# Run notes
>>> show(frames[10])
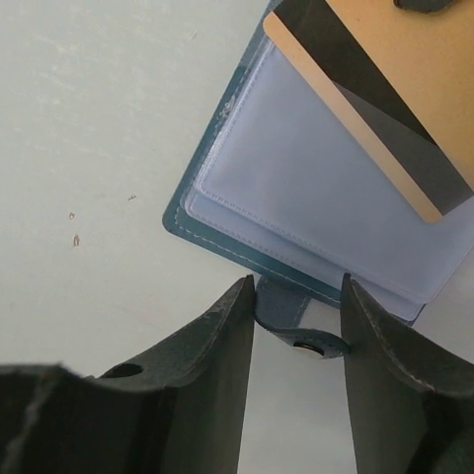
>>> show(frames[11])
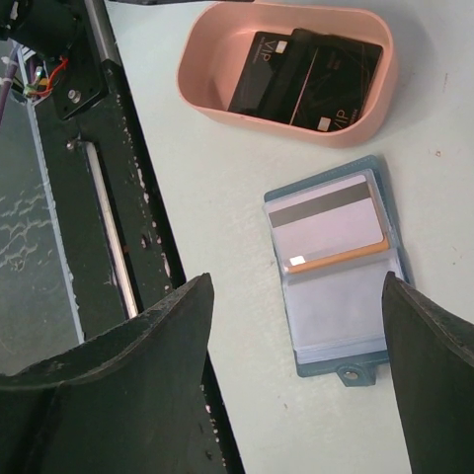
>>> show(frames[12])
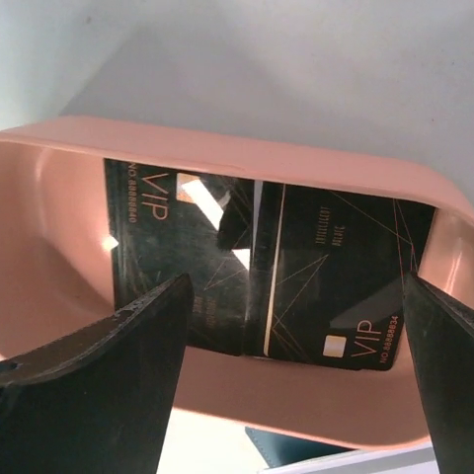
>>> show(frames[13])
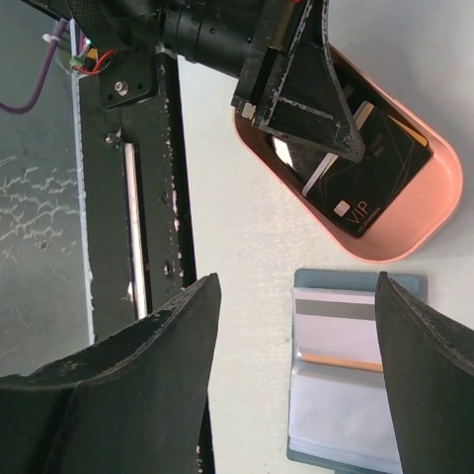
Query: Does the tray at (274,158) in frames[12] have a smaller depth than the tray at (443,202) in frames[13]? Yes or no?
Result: Yes
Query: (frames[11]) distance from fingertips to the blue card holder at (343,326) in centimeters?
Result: 18.9 centimetres
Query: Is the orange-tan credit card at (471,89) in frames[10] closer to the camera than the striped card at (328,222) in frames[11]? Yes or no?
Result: Yes
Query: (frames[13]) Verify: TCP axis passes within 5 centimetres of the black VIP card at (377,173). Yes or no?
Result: No
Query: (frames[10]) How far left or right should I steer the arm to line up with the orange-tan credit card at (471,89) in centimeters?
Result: 5.2 centimetres to the right
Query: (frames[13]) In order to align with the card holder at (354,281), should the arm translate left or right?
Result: Right
